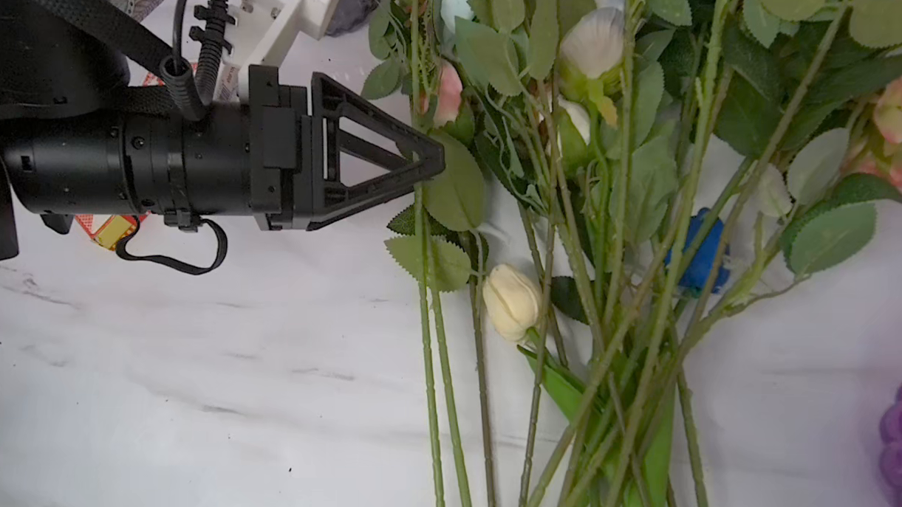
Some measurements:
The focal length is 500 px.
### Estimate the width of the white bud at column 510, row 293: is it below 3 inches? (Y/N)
Y

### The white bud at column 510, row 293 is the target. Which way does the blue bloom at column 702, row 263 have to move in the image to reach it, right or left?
left

